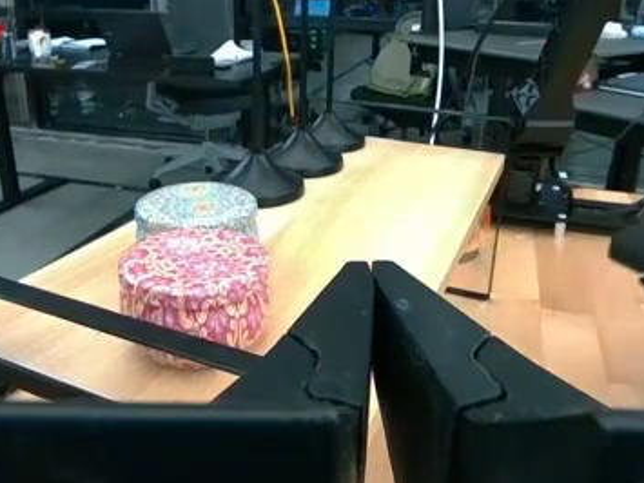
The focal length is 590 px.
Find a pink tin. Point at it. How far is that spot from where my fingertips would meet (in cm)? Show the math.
Where the fingertips would meet: at (366, 287), depth ≈ 11.0 cm
Pink tin: at (191, 271), depth ≈ 23.3 cm
Ahead = object depth - fingertip depth = 23.3 - 11.0 = 12.3 cm
Right of the fingertips ≈ -5.8 cm
Down from the fingertips ≈ 1.5 cm
Total distance = √(ahead² + right² + down²) = √(12.3² + (-5.8)² + 1.5²) = 13.7 cm
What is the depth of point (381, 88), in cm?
235.5
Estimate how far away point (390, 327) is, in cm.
8.4
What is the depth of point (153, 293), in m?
0.218
